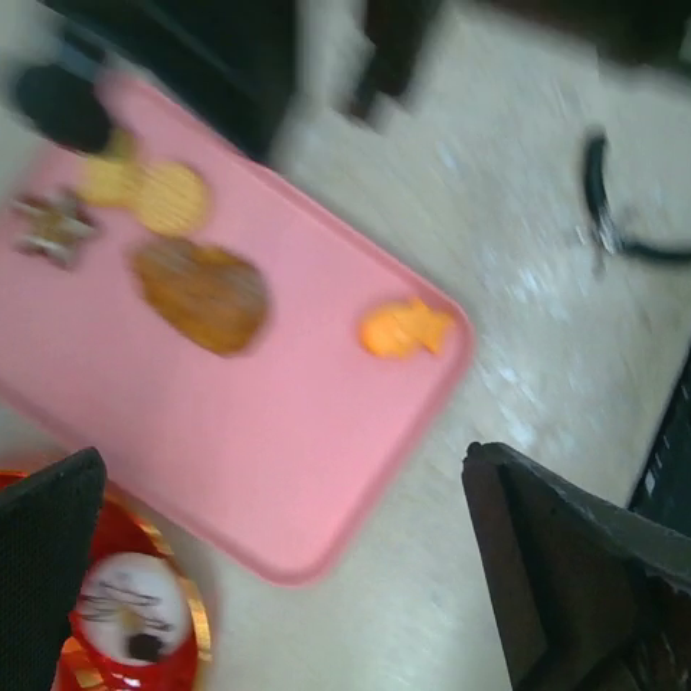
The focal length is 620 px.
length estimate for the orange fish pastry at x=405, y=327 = 6.3 centimeters.
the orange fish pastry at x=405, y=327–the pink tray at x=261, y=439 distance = 12.0 centimeters.
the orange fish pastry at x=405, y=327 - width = 3.5 centimeters.
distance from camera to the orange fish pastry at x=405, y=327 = 40.9 centimeters.
